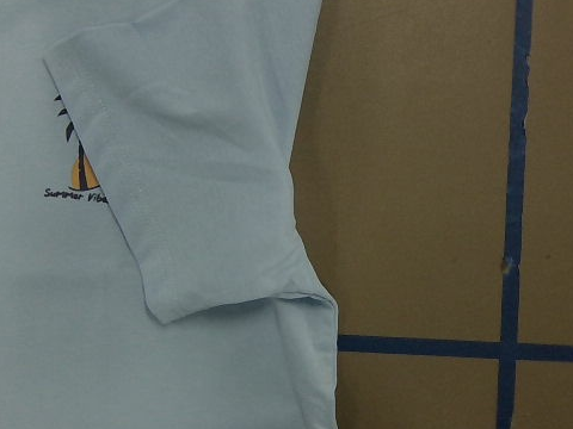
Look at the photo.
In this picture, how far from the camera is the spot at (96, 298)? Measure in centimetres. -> 32.7 centimetres.
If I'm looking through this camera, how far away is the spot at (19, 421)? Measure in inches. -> 12.8 inches.
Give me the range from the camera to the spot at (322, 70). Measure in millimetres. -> 331 millimetres.
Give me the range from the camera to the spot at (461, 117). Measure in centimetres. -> 32.9 centimetres.
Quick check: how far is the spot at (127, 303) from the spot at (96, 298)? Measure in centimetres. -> 1.9 centimetres.
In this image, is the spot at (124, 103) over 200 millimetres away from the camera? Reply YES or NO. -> YES.
